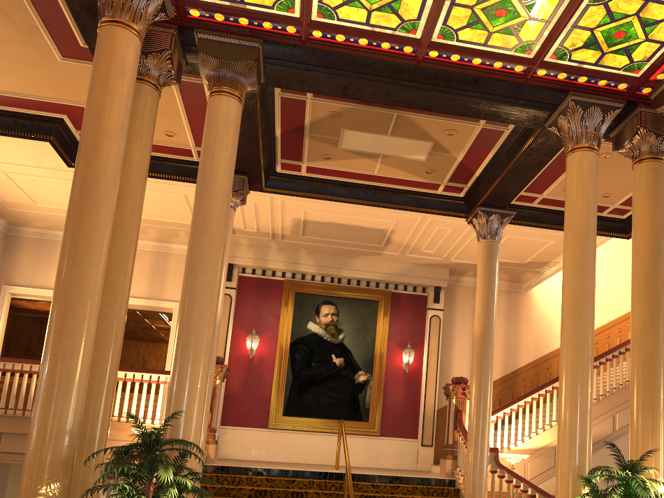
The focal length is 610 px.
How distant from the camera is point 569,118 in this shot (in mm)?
6887

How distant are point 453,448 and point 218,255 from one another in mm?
6006

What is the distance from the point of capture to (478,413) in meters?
8.92

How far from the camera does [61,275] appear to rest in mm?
5074

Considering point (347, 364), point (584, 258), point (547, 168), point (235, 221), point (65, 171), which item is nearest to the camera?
point (584, 258)

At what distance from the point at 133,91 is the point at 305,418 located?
9281mm

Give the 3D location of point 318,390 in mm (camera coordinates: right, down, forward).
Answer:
(-271, 3221, 13638)

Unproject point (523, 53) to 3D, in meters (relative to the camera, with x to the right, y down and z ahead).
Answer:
(2.03, -2.06, 6.76)

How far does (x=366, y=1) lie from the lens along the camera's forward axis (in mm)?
6364

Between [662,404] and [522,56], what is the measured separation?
13.2ft

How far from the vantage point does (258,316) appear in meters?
14.1

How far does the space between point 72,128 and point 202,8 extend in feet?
12.5

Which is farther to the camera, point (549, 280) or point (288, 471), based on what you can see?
point (549, 280)

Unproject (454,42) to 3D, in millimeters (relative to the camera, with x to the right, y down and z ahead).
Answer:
(1270, -2141, 6743)

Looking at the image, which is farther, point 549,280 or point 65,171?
point 549,280

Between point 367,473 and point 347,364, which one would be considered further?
point 347,364

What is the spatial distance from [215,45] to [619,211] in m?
7.18

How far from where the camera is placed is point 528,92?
7181 millimetres

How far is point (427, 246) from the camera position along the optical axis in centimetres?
1317

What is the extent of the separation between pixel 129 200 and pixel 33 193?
24.0 ft

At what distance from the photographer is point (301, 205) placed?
1172 cm

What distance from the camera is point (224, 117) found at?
6512 millimetres

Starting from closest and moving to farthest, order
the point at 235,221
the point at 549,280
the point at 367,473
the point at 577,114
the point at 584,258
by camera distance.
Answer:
1. the point at 584,258
2. the point at 577,114
3. the point at 367,473
4. the point at 235,221
5. the point at 549,280
